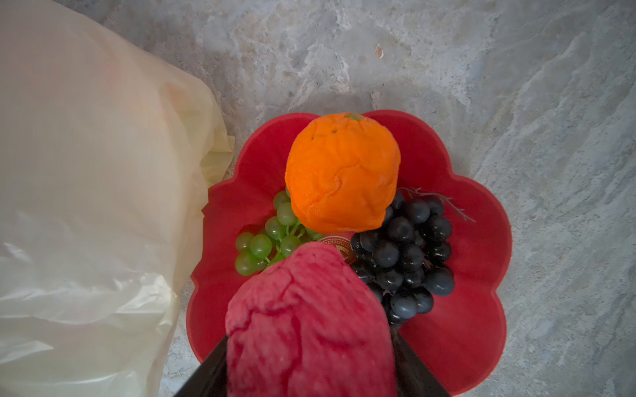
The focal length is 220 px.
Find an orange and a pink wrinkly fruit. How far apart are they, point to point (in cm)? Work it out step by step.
Orange: at (340, 172), depth ~ 11.7 cm
Pink wrinkly fruit: at (309, 327), depth ~ 6.8 cm
Gap in the image plane ~ 5.4 cm
Depth gap = 11.7 - 6.8 = 4.9 cm
Straight-line distance = sqrt(gap in the image plane**2 + depth gap**2) = sqrt(5.4**2 + 4.9**2) = 7.3 cm
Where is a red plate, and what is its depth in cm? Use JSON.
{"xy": [464, 327], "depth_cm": 18.2}
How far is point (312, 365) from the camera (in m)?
0.063
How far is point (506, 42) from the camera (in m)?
0.196
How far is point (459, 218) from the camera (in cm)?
17.4
